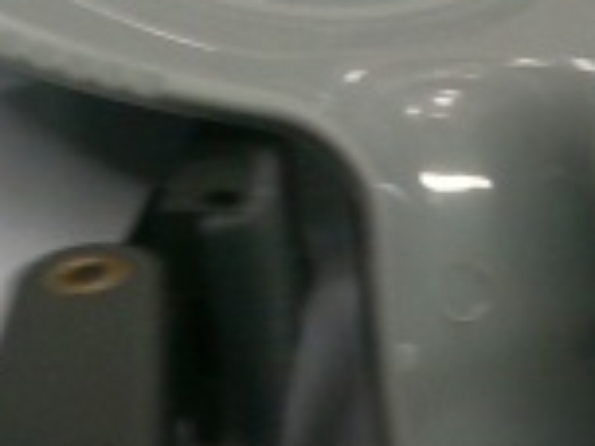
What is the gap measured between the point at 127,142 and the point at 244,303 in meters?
0.034

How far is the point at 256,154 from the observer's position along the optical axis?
0.274 ft

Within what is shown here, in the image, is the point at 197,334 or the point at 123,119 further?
the point at 123,119

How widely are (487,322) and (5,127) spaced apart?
0.201 feet

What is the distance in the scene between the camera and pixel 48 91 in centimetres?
10.0

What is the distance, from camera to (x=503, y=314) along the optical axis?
0.082m

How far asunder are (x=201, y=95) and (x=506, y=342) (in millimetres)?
38

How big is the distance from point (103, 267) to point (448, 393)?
3.4 cm

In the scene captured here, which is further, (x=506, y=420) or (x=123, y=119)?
(x=123, y=119)

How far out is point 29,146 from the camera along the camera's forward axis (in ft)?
0.334

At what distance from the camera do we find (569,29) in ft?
0.331

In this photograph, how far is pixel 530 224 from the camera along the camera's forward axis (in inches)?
3.35

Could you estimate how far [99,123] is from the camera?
0.100 m

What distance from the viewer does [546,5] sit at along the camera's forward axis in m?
0.107

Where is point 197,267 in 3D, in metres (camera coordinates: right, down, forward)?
(-0.008, 0.004, 0.075)

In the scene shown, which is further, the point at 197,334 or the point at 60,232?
the point at 60,232

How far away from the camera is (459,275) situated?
8.4 cm

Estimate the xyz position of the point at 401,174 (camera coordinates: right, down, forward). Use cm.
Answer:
(1.1, -0.5, 8.8)

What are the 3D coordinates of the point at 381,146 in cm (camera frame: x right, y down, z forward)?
(0.9, -0.8, 9.0)

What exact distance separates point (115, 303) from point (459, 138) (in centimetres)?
4.0

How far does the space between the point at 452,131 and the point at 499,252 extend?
0.048 feet
